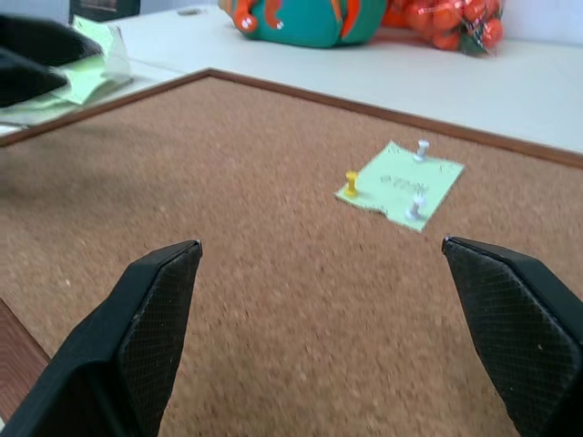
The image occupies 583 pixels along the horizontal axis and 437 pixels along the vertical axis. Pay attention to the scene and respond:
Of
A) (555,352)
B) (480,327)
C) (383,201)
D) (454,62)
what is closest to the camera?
(555,352)

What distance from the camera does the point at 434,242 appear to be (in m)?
0.169

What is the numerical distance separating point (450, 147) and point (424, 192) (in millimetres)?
65

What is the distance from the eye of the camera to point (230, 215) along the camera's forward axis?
188 mm

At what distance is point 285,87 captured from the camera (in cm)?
33.7

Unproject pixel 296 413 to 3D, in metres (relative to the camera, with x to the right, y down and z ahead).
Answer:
(0.004, 0.059, 0.107)

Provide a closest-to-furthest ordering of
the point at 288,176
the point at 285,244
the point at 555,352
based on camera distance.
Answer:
the point at 555,352, the point at 285,244, the point at 288,176

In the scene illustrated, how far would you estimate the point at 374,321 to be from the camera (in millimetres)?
134

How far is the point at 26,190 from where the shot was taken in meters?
0.213

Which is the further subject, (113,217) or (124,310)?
(113,217)

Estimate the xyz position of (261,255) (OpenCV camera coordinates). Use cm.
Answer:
(-1.0, 1.7, 16.3)

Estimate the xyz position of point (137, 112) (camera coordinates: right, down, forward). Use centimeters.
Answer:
(-12.8, -9.1, 30.9)

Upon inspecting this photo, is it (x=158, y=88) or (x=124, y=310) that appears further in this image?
(x=158, y=88)

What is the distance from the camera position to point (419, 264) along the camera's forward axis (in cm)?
15.7

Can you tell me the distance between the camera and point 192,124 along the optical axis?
284 millimetres

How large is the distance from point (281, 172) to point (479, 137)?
146 mm

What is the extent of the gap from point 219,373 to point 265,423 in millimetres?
22

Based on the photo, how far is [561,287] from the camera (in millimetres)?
69

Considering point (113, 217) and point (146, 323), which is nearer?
point (146, 323)

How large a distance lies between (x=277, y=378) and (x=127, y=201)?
13.5 cm

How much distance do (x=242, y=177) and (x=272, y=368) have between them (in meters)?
0.126

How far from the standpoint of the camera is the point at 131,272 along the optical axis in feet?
0.248

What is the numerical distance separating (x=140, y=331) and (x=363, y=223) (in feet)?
0.446
